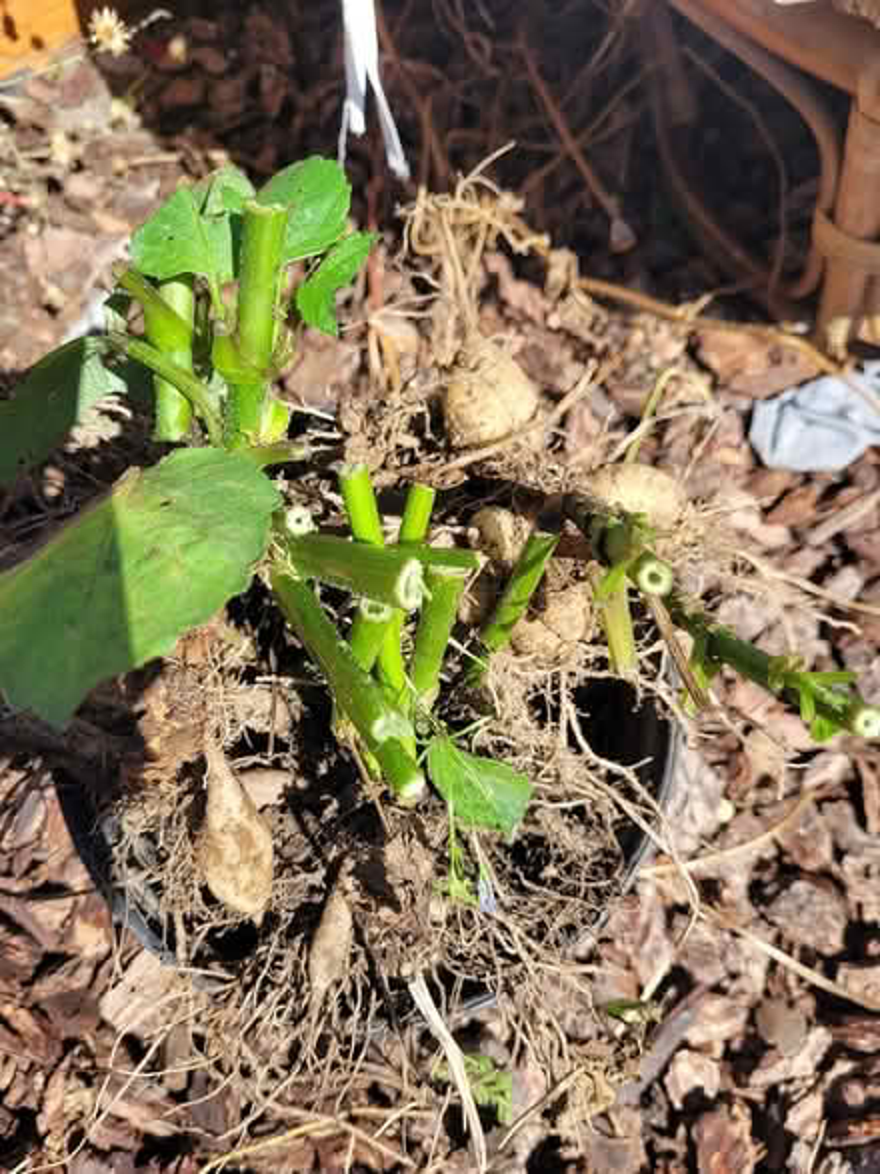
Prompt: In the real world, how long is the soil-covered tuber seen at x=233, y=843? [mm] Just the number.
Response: 78

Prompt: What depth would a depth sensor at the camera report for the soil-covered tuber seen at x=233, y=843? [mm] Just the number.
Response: 698

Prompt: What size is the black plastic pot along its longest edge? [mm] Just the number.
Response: 274

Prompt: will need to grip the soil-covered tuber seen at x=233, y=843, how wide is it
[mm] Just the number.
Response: 32

